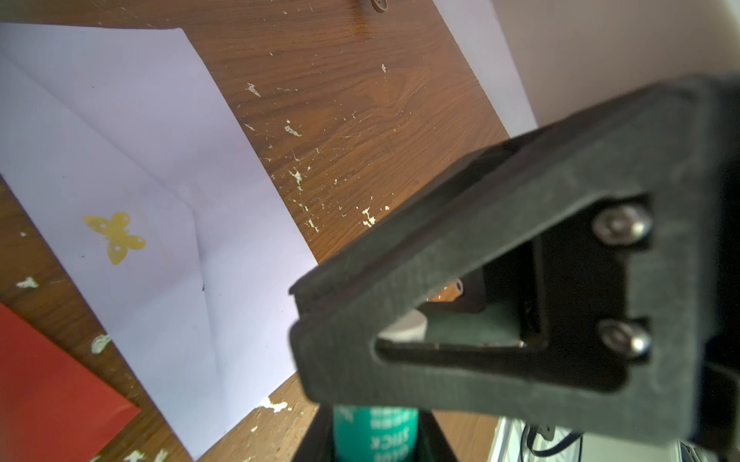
Pick the farther one: the spot at (93,325) or the glue stick at (374,434).
Answer: spot at (93,325)
Pick the farther one: the spot at (367,87) or the spot at (480,85).
Answer: spot at (480,85)
Pick the farther one: the spot at (199,126) or the spot at (280,27).
Answer: spot at (280,27)
Pick the farther one: the spot at (164,206) or the spot at (298,199).
Answer: spot at (298,199)
Tell me how far it is between the glue stick at (374,434) and the spot at (367,87). Report lengths in cm. Leave out the unit.
Answer: 28.9
how far between the spot at (164,206) and the spot at (199,126)
Report lengths in cm. Leave out the unit.
Answer: 5.5
Distance from the spot at (298,199) to the spot at (280,27) (cm)? Leave out the unit.
Answer: 14.7
